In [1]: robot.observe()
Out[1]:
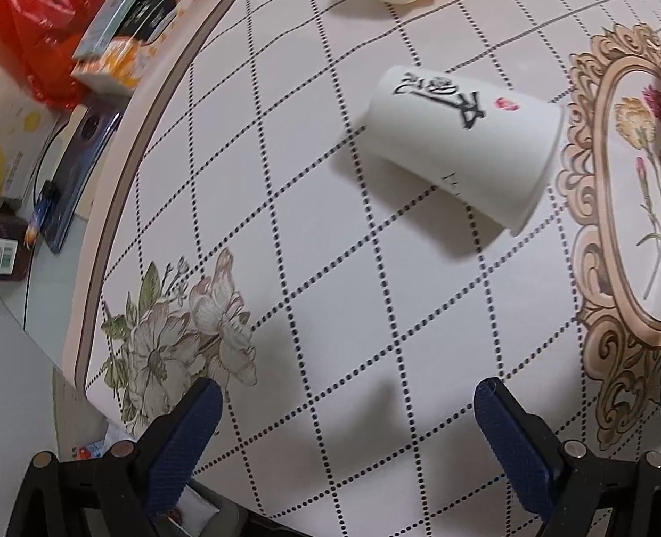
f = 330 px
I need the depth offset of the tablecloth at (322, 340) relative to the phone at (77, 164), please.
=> I'd say -0.06 m.
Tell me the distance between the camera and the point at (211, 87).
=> About 0.22 m from the camera.
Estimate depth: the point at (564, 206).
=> I'd estimate 0.16 m.
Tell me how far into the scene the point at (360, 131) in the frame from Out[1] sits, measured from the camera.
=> 0.19 m.
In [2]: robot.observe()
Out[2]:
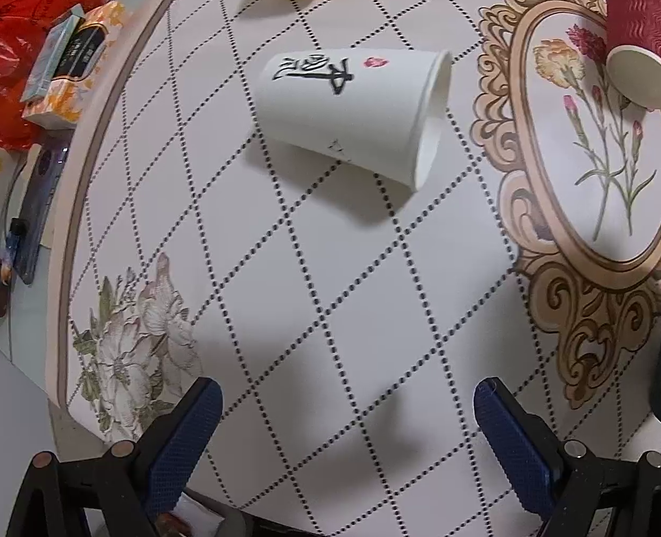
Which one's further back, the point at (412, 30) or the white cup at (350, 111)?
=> That would be the point at (412, 30).
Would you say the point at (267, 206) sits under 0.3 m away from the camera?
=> Yes
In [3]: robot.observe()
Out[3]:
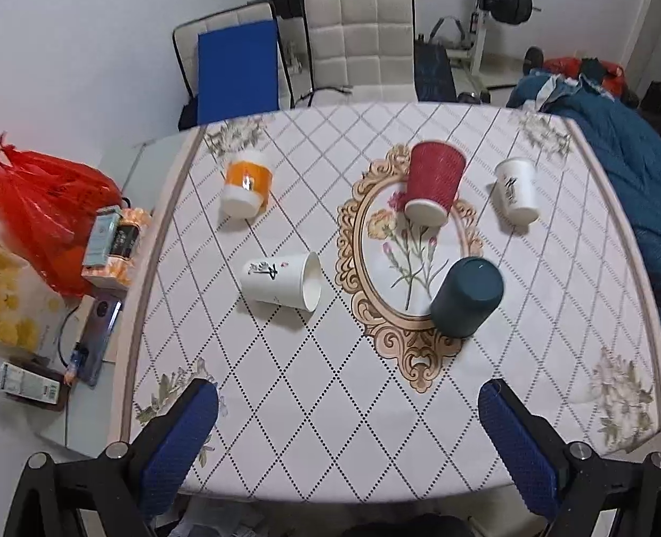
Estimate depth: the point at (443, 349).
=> It's roughly 0.38 m from the lens.
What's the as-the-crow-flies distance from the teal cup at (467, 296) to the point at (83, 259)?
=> It's about 0.57 m.
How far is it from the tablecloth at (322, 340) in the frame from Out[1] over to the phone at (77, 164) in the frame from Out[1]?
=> About 0.29 m apart.
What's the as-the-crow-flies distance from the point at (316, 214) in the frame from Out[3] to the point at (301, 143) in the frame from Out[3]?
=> roughly 0.17 m
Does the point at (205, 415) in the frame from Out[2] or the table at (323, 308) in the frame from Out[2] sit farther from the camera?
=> The more distant is the table at (323, 308) in the frame from Out[2].
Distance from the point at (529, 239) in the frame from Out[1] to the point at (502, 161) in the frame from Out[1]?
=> About 0.07 m, straight-line.
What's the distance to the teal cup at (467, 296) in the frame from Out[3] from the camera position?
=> Its depth is about 0.30 m.
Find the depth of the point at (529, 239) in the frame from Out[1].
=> 0.16 m.
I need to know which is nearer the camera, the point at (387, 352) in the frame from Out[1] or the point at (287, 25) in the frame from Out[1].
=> The point at (387, 352) in the frame from Out[1] is in front.
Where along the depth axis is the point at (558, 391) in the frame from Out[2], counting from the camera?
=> 0.15 m from the camera.
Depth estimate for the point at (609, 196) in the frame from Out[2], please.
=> Roughly 0.15 m.
